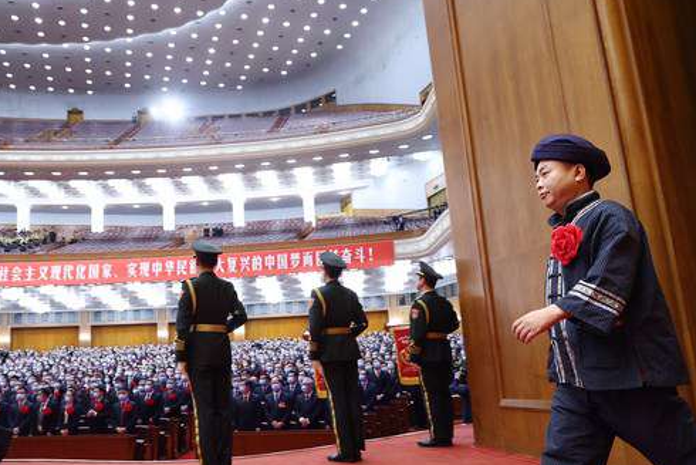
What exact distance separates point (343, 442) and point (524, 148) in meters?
2.08

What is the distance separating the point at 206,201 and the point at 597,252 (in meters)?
25.2

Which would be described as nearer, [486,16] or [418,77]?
[486,16]

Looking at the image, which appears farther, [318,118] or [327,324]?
[318,118]

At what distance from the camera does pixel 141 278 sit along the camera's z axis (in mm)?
16779

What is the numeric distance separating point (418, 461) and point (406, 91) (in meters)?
21.8

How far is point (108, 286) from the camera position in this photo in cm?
2128

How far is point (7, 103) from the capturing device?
25081 millimetres

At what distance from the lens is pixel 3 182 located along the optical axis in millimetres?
22275

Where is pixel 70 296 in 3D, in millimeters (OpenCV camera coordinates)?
(-10608, 2439, 20875)

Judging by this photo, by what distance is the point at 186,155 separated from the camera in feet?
69.1

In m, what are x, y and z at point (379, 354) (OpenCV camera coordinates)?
(0.54, 2.30, 11.04)

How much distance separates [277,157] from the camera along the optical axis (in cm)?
2153

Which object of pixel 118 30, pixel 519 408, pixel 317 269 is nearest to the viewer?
pixel 519 408

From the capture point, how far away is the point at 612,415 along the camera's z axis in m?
1.57

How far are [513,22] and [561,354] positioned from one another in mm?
2616

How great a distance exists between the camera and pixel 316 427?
6.48 metres

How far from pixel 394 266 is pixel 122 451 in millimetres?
16771

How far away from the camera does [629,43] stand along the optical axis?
120 inches

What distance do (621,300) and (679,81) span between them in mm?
2101

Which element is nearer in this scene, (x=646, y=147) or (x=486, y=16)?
(x=646, y=147)

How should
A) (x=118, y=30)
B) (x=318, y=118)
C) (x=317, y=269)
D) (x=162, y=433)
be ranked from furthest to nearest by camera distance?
(x=318, y=118) → (x=118, y=30) → (x=317, y=269) → (x=162, y=433)

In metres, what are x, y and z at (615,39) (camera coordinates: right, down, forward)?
(1.27, -0.93, 3.05)
